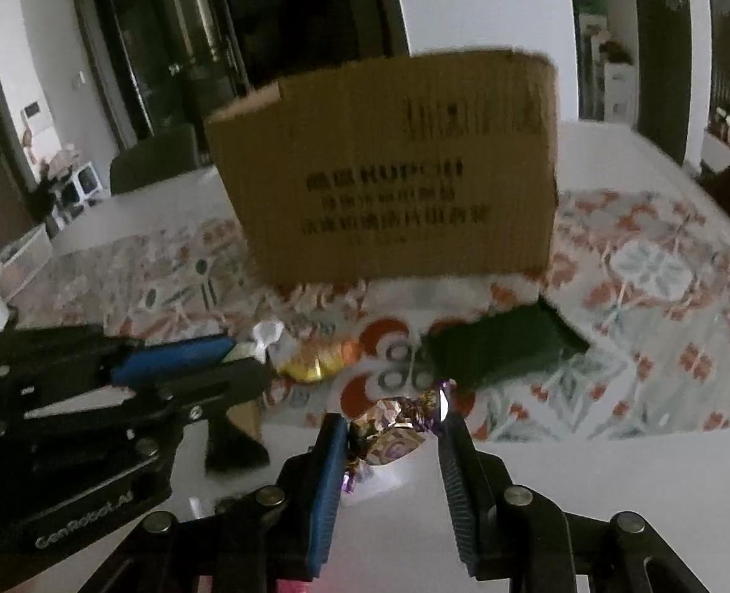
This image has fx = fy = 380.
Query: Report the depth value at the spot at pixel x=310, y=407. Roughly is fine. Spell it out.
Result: twenty-two centimetres
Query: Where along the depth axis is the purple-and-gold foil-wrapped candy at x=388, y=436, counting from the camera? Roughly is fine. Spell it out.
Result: eleven centimetres
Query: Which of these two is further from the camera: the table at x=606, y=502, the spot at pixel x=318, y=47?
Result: the spot at pixel x=318, y=47
